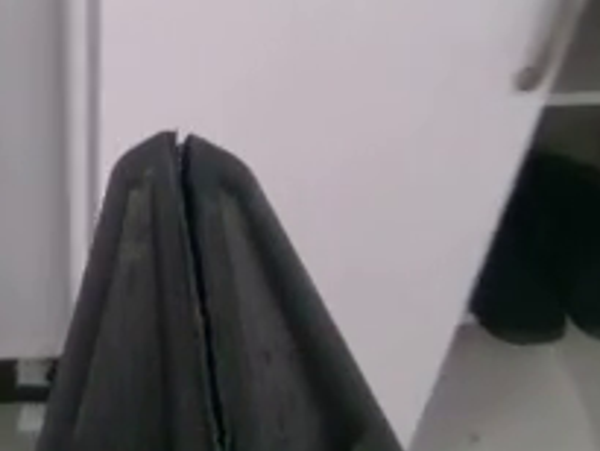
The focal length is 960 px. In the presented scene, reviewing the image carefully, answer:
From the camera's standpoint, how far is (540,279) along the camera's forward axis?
2.971ft

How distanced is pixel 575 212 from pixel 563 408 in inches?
10.82

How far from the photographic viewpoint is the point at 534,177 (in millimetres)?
981

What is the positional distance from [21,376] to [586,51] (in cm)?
75.4

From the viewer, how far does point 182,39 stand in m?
0.509

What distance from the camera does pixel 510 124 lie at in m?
0.615

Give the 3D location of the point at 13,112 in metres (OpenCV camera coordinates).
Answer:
(-0.281, -0.110, 0.905)

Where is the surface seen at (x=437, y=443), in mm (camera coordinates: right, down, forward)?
(135, 229, 1064)

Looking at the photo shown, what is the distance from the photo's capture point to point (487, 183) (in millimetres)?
647

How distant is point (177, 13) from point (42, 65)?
418mm

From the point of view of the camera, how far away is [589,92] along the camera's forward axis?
28.06 inches

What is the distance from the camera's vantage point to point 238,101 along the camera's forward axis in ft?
1.798

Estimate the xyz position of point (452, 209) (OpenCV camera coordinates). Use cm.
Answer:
(9.3, -1.0, 65.8)

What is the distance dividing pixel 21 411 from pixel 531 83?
2.669ft

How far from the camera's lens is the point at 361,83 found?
22.19 inches

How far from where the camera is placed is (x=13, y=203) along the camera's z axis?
98.5 cm
